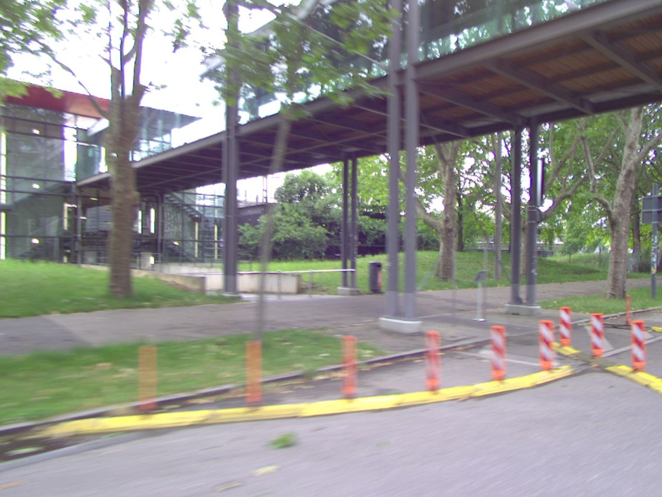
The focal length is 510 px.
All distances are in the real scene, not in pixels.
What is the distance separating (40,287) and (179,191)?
20.0 m

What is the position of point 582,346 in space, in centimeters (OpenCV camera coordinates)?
(399, 151, 811)

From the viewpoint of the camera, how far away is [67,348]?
7669mm

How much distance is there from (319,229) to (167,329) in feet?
90.5

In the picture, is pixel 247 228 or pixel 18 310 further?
pixel 247 228

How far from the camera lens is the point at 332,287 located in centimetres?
2001

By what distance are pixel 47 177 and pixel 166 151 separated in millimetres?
14168

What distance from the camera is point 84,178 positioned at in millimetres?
27054

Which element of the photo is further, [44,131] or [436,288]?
[44,131]

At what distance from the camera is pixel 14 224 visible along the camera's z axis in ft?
91.2

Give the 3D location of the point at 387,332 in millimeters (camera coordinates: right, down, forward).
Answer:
(1116, 1601, 10060)

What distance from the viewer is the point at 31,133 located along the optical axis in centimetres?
2841

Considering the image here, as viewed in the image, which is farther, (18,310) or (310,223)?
(310,223)

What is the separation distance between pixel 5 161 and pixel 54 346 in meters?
25.2

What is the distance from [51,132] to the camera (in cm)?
2905

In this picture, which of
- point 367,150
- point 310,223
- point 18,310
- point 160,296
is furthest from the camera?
point 310,223

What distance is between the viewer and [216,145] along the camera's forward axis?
1695 cm

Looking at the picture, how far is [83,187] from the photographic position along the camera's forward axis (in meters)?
28.4

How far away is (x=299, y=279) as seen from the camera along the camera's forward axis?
66.8ft

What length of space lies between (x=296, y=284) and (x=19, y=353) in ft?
43.9

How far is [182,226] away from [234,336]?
25.4 m

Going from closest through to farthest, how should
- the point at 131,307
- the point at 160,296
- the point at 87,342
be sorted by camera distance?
the point at 87,342 → the point at 131,307 → the point at 160,296

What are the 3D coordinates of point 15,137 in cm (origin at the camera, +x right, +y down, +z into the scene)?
(-1756, -591, 2789)
